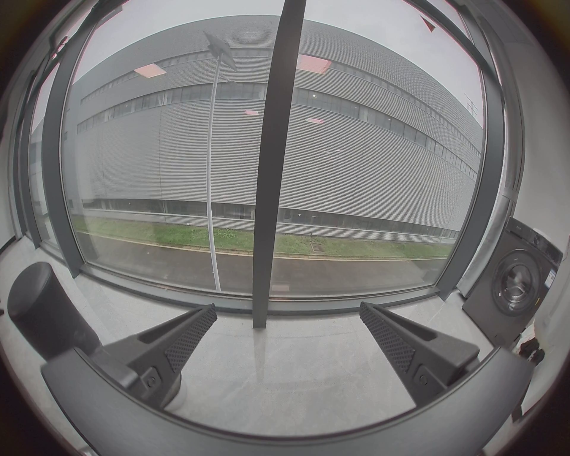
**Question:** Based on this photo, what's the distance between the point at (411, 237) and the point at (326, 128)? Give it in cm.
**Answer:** 69.7 centimetres.

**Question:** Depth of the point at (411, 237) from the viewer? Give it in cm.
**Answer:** 67.1 centimetres.

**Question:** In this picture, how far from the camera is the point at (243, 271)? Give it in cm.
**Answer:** 69.3 centimetres.

